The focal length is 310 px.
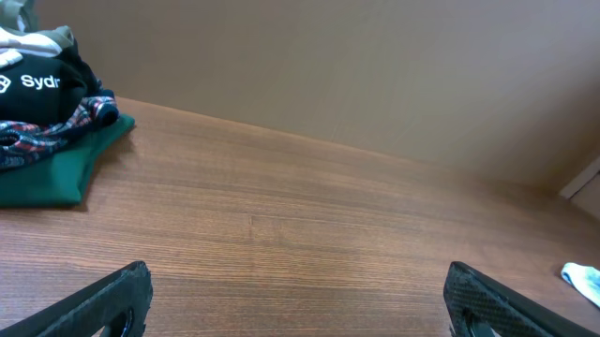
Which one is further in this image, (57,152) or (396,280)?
(396,280)

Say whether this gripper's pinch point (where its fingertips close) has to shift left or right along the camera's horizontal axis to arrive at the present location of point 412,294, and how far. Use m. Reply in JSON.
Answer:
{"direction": "right", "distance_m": 0.131}

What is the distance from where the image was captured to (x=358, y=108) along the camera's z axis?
2.093 ft

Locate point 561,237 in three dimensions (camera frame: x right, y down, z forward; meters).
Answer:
(0.547, 0.143, 0.632)

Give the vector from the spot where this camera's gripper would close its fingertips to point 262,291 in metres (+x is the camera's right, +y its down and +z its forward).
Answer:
(-0.036, 0.084, 0.197)

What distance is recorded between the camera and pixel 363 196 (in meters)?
0.515

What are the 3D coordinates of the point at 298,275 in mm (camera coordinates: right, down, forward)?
(-2, 113, 324)

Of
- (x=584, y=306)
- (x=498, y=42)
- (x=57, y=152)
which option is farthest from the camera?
(x=498, y=42)

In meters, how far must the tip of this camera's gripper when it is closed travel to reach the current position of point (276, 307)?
0.212

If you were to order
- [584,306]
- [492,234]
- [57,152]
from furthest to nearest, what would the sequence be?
[492,234]
[584,306]
[57,152]

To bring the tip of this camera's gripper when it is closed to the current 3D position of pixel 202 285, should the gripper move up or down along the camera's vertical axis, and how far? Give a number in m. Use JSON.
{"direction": "down", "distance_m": 0.073}

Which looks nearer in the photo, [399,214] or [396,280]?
[396,280]

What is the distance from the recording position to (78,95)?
348 millimetres

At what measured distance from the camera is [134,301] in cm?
8.6

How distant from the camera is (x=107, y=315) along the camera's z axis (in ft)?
0.243

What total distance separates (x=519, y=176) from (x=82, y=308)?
1016 mm

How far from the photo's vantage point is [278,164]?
1.688 feet

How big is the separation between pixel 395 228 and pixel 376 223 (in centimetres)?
3.2

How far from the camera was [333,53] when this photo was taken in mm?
566

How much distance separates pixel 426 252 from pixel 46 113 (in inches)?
19.11

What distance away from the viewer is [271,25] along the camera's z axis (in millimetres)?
521

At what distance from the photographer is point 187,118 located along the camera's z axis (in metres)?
0.552

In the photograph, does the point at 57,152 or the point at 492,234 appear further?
the point at 492,234

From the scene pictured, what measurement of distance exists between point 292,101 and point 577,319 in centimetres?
55.7

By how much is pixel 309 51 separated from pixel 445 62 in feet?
0.929

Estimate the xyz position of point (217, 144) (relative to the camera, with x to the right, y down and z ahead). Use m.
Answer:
(-0.138, -0.041, 0.504)

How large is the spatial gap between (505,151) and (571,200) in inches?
12.07
